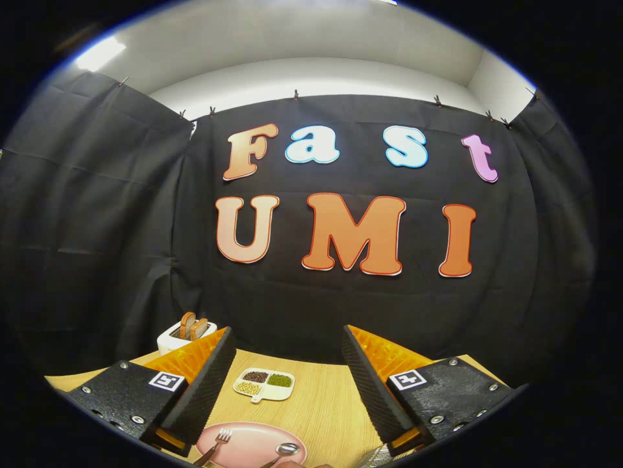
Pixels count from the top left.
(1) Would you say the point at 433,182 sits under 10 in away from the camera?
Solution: No.
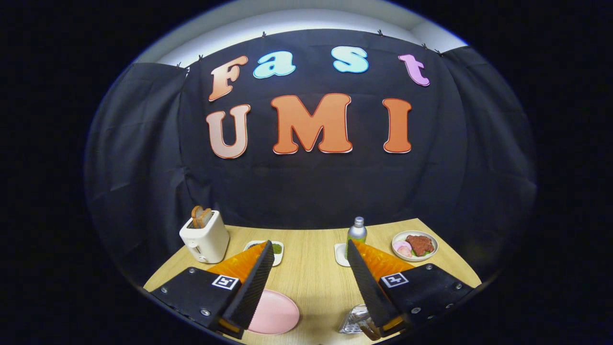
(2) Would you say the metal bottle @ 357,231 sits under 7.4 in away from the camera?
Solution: No.
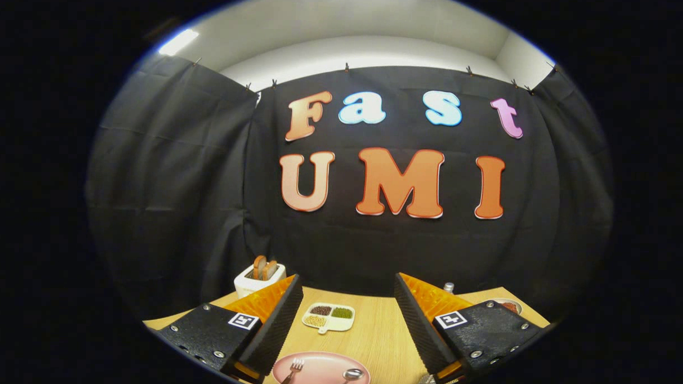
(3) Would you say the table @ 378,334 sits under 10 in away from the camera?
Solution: No.
